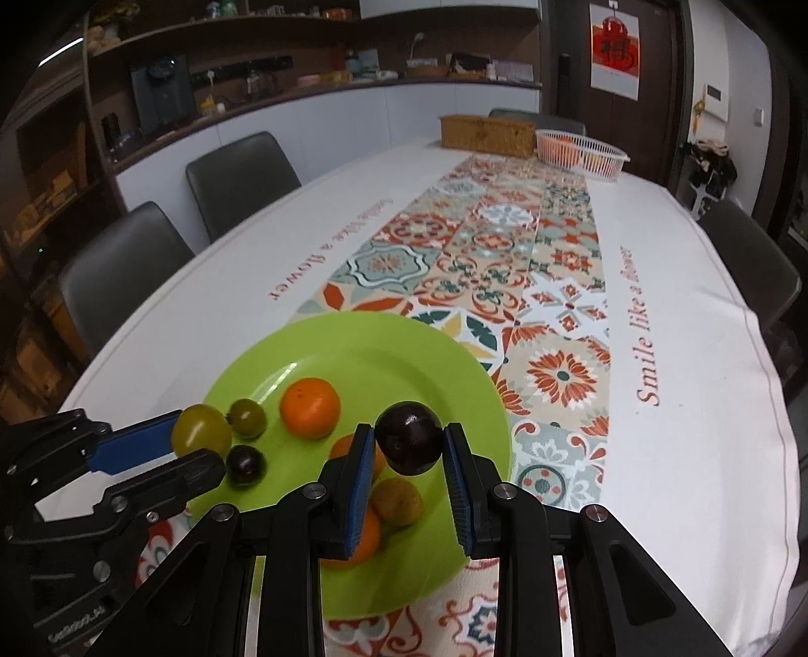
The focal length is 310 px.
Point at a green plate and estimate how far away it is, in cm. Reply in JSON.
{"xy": [380, 359], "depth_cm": 23.0}
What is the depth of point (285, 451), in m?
0.189
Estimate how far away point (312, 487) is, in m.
0.078
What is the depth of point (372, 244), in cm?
37.0
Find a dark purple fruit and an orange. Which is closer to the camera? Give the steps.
Dark purple fruit: at (408, 429), depth ≈ 11.4 cm
Orange: at (309, 402), depth ≈ 17.8 cm
Comparison: 11.4 < 17.8
Closer: dark purple fruit
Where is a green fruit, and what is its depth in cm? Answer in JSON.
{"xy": [200, 427], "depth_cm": 10.4}
